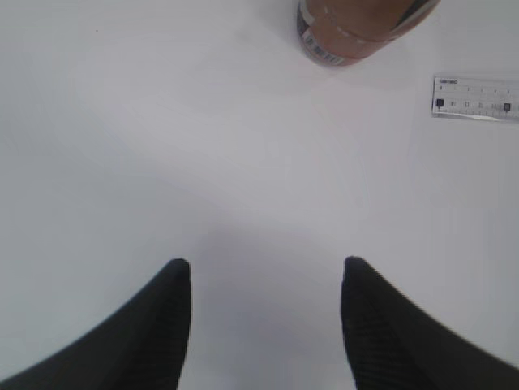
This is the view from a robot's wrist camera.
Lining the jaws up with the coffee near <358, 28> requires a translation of 4.5 centimetres to the right and 7.2 centimetres up.
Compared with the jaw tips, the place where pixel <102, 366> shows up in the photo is lower.
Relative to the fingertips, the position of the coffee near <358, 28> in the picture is higher.
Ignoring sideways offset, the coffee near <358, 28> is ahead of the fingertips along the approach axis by 10.9 centimetres.
